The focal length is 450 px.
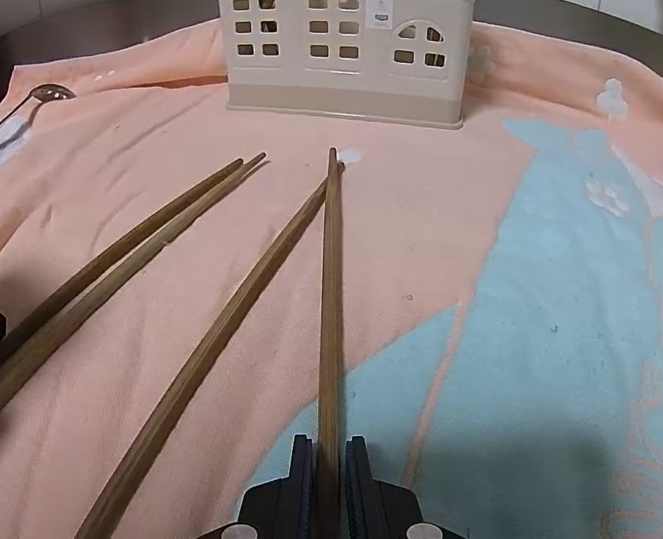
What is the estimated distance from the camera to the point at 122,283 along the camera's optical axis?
18.4 centimetres

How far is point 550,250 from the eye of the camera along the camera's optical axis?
20.5cm

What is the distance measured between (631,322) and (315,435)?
0.145m

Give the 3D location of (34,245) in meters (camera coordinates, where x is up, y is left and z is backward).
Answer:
(0.019, 0.164, -0.211)

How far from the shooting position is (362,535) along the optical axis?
74 millimetres

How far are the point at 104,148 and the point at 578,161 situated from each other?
0.356 m

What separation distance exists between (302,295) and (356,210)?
6.8cm

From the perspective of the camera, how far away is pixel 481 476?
0.116 metres

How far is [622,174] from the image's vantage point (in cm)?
29.0

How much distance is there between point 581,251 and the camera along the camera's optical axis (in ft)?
0.671

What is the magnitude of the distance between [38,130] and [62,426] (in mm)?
374

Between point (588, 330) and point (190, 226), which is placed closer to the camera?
point (588, 330)

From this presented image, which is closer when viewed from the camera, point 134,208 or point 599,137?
point 134,208

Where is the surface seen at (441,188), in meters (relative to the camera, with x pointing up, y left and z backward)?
(0.047, -0.062, -0.248)

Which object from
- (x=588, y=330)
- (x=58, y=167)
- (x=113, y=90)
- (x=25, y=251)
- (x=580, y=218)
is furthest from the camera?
(x=113, y=90)

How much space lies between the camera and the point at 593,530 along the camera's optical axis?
99 mm

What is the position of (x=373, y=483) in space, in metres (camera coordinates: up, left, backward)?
(-0.047, -0.010, -0.091)

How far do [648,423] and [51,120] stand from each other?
1.697ft

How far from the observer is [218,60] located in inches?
15.80

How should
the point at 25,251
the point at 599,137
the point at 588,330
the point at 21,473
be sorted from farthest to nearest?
the point at 599,137 → the point at 25,251 → the point at 588,330 → the point at 21,473

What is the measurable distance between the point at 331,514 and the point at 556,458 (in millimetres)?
73

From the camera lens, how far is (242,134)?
31.0 centimetres

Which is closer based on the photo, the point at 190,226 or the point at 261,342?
the point at 261,342
